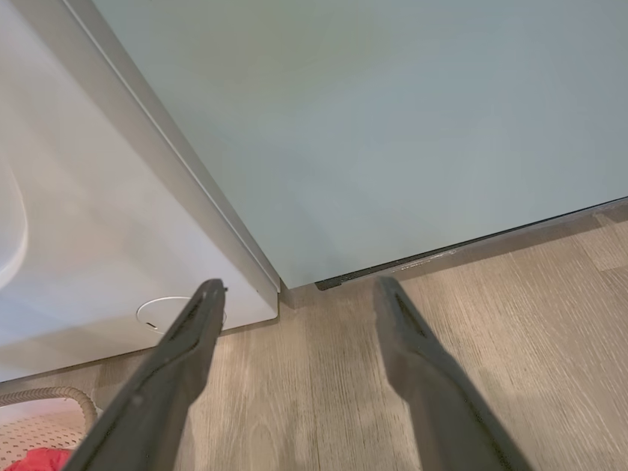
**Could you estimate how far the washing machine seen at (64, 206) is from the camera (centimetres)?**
~29.5 cm

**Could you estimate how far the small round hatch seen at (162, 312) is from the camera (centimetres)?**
~45.5 cm

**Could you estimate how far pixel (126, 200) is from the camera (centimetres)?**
~29.8 cm

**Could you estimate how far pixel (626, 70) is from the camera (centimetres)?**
~27.9 cm

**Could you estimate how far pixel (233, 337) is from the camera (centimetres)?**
~53.5 cm

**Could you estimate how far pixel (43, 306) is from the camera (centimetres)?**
~41.2 cm

